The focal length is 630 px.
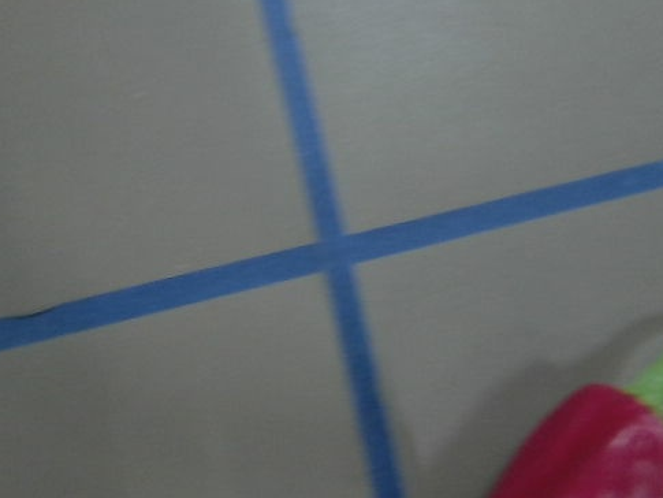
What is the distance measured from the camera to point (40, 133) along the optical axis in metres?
0.209

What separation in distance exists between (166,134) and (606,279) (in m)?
0.160

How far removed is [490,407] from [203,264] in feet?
0.349

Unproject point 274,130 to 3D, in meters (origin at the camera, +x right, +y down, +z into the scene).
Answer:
(-0.019, -0.040, 0.215)

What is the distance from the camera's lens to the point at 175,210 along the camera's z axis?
8.17 inches

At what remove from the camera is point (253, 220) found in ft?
0.688

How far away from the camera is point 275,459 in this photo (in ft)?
0.667

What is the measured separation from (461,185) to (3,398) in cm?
16.3

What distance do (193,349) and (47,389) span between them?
0.047 meters

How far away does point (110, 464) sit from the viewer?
20.1 cm

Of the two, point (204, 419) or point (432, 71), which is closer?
point (204, 419)

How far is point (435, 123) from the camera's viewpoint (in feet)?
0.722

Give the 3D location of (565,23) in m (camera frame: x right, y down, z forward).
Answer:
(0.086, -0.083, 0.231)

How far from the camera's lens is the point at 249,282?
20.9 centimetres

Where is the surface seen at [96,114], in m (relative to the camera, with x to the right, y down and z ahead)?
(-0.078, -0.045, 0.211)

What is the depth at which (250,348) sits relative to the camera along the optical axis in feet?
0.678

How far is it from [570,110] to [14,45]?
0.193 metres

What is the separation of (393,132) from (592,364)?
10.6 centimetres

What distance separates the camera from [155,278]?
206 millimetres

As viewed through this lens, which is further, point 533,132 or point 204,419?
point 533,132
